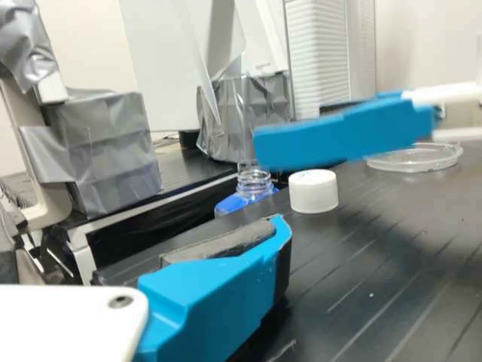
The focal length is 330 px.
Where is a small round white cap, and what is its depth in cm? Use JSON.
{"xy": [313, 188], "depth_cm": 25.3}
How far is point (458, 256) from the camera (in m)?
0.179
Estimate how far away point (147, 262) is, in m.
0.223
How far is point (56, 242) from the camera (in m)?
0.339
